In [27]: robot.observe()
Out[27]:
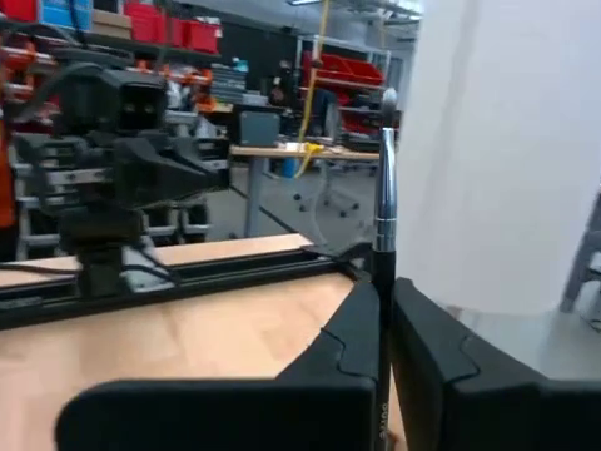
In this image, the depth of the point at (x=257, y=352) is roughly 48 cm.
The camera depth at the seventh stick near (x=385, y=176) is 10 cm.
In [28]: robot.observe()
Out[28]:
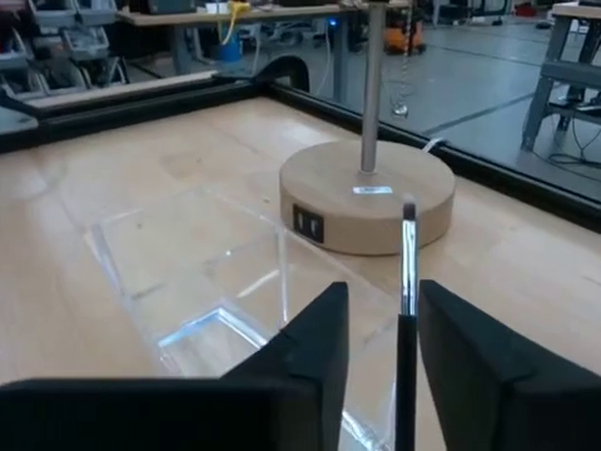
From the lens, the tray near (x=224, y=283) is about 27 cm away.
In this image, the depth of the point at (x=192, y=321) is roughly 24 cm.
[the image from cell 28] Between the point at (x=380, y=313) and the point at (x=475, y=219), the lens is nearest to the point at (x=380, y=313).
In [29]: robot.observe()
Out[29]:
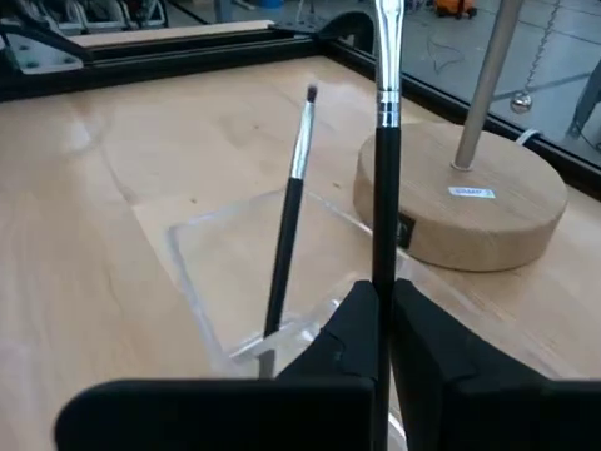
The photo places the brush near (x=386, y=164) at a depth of 9 cm.
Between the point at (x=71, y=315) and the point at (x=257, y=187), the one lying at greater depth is the point at (x=257, y=187).
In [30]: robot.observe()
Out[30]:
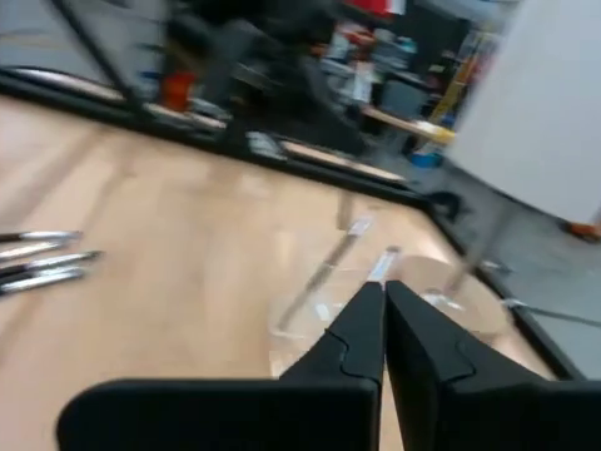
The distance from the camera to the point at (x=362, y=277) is 47 cm.
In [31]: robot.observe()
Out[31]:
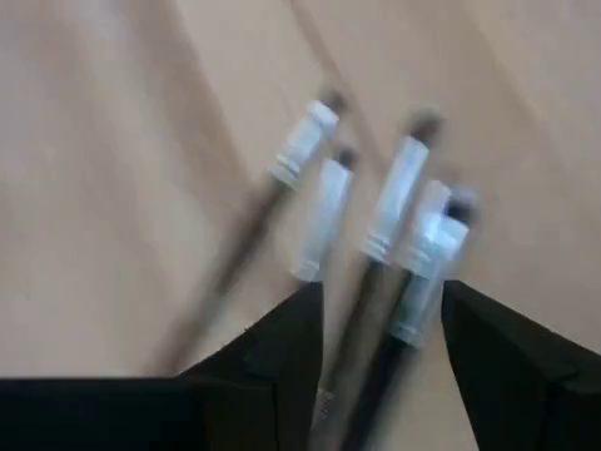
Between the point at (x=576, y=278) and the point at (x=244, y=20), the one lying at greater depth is the point at (x=244, y=20).
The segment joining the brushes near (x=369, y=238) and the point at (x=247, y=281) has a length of 4 cm.
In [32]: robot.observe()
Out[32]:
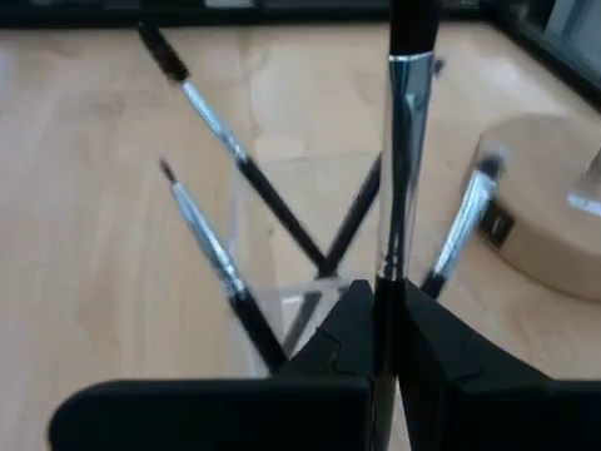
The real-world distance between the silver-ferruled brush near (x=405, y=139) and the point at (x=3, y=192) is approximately 26 cm.
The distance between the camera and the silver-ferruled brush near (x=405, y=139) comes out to 7 cm.
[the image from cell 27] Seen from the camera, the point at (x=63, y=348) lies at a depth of 46 cm.
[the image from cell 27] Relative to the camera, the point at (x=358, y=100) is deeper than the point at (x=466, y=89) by 437 cm.
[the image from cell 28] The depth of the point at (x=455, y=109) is 305 cm.
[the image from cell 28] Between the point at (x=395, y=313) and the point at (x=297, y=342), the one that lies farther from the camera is the point at (x=395, y=313).
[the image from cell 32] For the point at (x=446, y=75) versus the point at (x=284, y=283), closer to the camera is the point at (x=284, y=283).
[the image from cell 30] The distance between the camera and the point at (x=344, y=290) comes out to 44 cm.
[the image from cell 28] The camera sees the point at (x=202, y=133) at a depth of 48 cm.
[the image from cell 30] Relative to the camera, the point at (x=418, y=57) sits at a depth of 382 cm.
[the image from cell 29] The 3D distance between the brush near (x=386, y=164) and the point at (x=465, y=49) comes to 389 cm.
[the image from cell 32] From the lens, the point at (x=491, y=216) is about 21 cm away.
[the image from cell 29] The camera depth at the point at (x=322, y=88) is 44 cm.
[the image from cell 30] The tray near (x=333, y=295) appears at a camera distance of 43 cm.
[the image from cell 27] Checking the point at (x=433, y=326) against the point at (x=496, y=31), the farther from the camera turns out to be the point at (x=496, y=31).
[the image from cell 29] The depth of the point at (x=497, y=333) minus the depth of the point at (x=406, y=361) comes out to 12 cm.
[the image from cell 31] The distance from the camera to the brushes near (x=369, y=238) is 13 cm.
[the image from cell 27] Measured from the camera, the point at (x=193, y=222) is 226 cm away.
